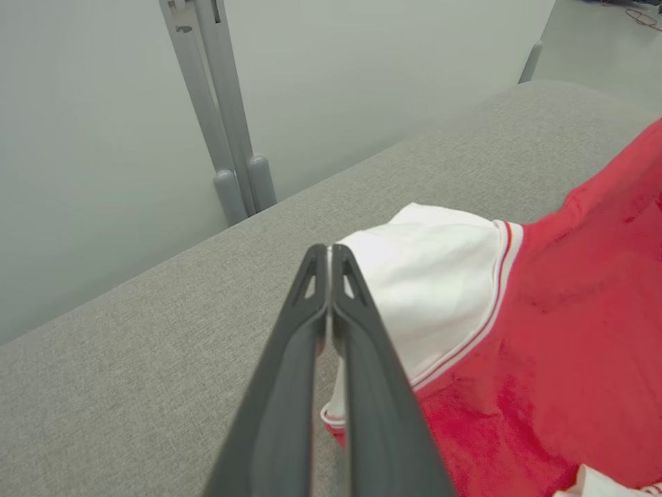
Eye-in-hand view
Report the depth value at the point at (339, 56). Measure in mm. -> 587 mm, roughly.
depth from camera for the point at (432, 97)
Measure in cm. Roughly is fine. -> Approximately 83 cm.
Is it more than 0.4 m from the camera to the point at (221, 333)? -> no
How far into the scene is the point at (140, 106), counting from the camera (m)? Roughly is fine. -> It's roughly 0.44 m from the lens.
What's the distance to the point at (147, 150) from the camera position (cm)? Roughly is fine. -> The point at (147, 150) sits about 49 cm away.
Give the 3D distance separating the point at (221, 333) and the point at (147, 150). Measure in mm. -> The distance is about 367 mm.
